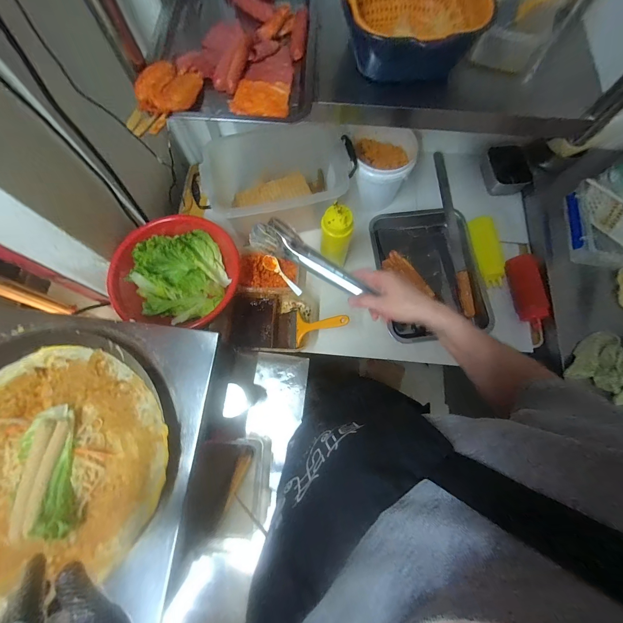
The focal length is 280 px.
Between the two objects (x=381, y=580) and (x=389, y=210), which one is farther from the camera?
(x=389, y=210)

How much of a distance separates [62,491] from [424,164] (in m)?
1.028

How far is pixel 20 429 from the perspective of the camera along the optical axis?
43.8 cm

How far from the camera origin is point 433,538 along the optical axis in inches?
7.11

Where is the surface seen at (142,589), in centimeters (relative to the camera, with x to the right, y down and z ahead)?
(-24.4, 40.1, 40.8)

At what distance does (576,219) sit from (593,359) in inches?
13.50

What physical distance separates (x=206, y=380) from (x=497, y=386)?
437 millimetres

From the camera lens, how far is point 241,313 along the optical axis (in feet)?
2.363

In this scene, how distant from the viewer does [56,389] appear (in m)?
0.457

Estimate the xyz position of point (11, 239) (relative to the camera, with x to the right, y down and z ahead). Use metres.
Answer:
(-0.638, -0.153, 0.603)

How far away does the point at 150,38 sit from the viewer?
0.560 m

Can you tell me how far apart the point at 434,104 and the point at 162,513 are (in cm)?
82.2

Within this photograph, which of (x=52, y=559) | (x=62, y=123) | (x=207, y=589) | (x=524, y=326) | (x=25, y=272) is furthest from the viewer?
(x=25, y=272)

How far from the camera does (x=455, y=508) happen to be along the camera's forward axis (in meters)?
0.183

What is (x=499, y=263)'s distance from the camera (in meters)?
0.721

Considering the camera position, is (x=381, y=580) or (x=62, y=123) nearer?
(x=381, y=580)

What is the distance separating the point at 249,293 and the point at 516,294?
68.3 cm

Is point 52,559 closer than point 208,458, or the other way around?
point 52,559

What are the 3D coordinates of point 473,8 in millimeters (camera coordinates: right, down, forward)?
(252, -473, 441)

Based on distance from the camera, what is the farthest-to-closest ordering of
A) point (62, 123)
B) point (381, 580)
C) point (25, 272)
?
point (25, 272), point (62, 123), point (381, 580)

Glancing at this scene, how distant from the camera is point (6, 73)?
1.302 feet

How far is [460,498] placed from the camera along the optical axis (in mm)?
185
